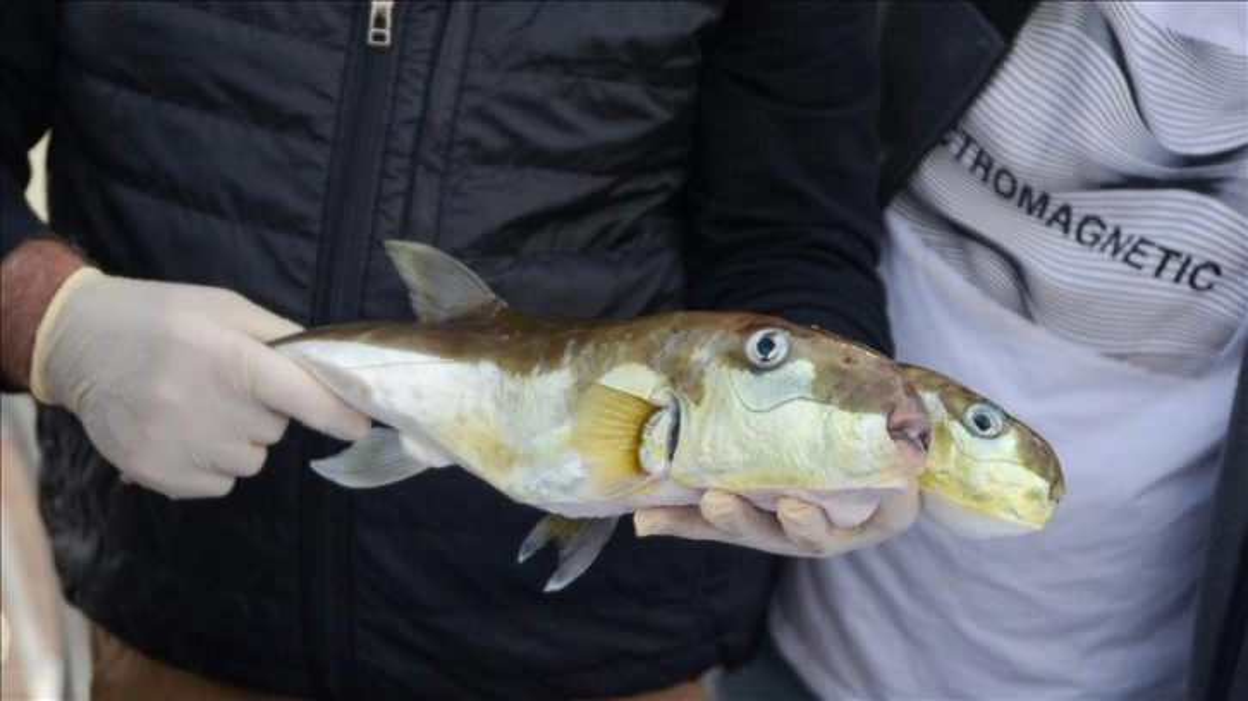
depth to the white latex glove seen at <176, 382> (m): 1.36
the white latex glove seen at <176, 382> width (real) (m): 0.11
